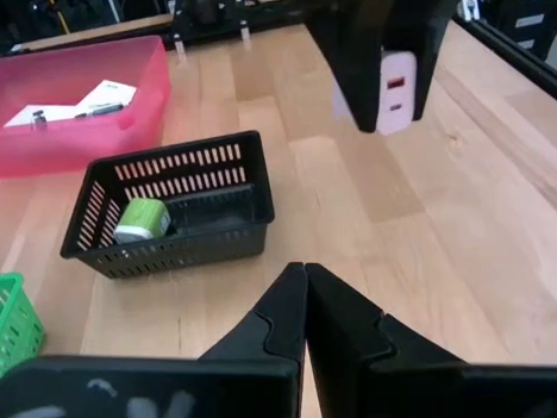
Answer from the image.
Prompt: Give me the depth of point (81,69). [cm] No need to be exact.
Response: 51 cm

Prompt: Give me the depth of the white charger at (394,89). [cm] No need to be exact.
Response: 21 cm

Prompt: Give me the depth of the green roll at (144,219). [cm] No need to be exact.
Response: 31 cm

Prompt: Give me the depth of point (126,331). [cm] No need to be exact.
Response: 27 cm

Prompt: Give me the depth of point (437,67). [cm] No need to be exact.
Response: 49 cm

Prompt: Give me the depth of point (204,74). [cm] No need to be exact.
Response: 55 cm

